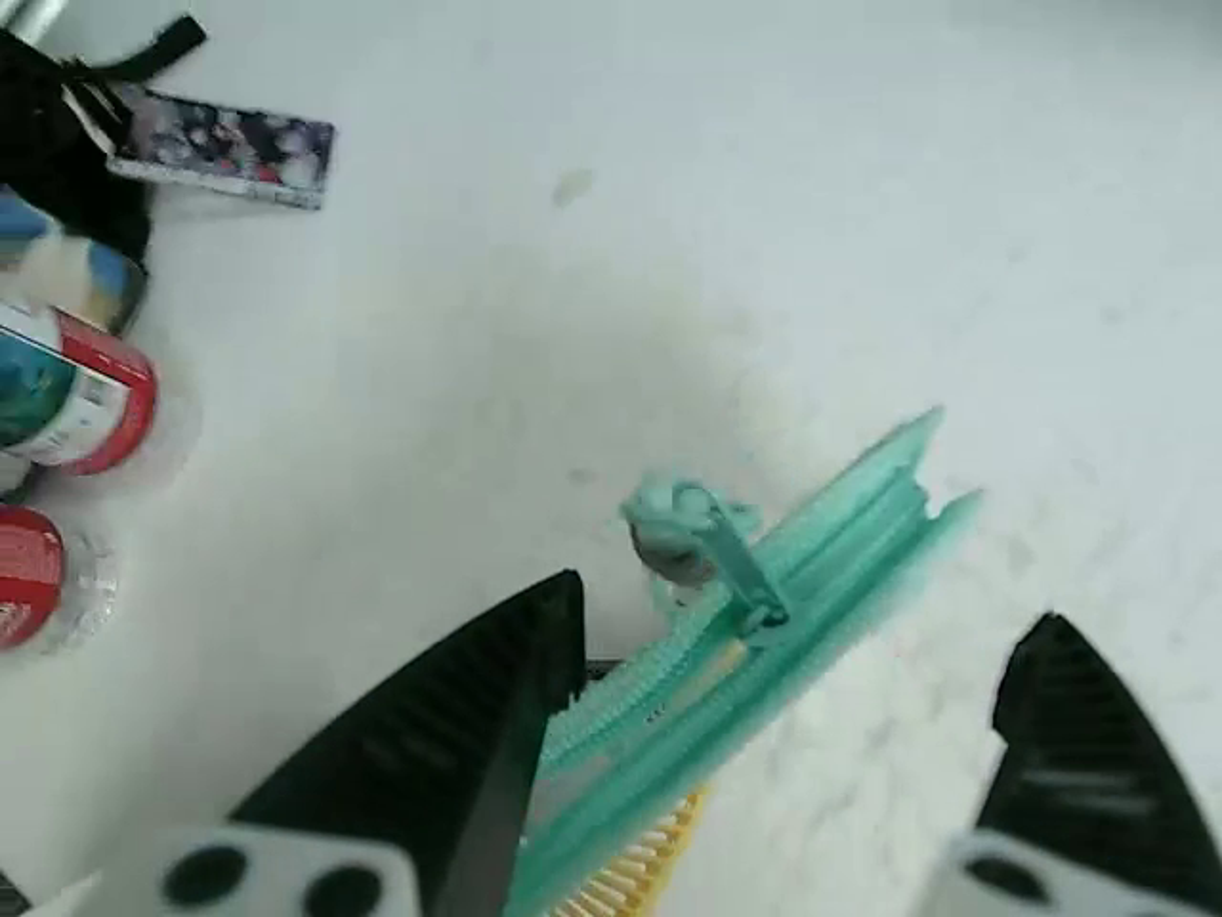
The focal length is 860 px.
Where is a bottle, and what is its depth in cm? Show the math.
Location: (79, 390)
Edge pixels: (40, 463), (86, 326)
Size in pixels = sqrt((86 - 40)^2 + (463 - 326)^2) = 145 px
Real size: about 6.1 cm
Depth = focal length * real size / size in pixels = 860 * 6.1 / 145 = 36.2 cm
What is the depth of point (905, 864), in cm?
30.0
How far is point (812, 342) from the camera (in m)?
0.361
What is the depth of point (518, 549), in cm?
36.6
